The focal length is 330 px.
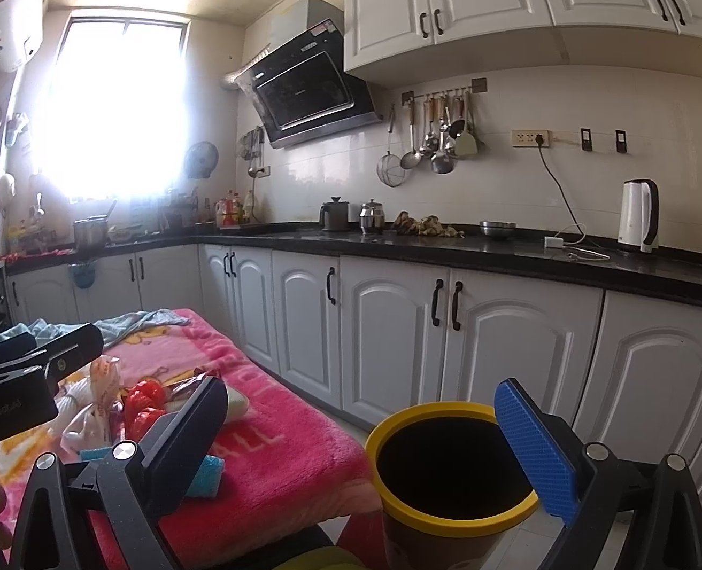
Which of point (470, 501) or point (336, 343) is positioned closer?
point (470, 501)

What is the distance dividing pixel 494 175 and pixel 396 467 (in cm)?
114.0

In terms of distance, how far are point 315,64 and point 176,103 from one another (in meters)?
1.406

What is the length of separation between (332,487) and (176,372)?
1.207ft

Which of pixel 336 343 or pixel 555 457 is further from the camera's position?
pixel 336 343

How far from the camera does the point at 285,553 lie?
0.256 metres

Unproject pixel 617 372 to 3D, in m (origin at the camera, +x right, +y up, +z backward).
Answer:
(0.588, -0.191, -0.528)

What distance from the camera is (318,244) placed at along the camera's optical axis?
3.598 feet

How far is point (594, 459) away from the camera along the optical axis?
57 mm

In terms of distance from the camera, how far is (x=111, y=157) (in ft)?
5.661

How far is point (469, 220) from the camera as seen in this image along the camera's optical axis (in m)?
1.287

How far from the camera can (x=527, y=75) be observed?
3.215 ft

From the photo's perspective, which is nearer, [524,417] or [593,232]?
[524,417]

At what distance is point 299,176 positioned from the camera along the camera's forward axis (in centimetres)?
198.2

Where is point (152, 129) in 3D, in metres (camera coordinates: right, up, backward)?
(-1.502, 1.171, -1.932)

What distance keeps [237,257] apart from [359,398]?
35.41 inches

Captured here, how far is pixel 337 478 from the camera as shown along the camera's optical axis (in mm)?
314

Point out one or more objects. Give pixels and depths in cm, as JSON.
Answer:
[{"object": "red wrapper", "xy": [146, 405], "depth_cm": 31.2}, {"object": "yellow-rimmed bin", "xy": [450, 475], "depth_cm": 51.2}]
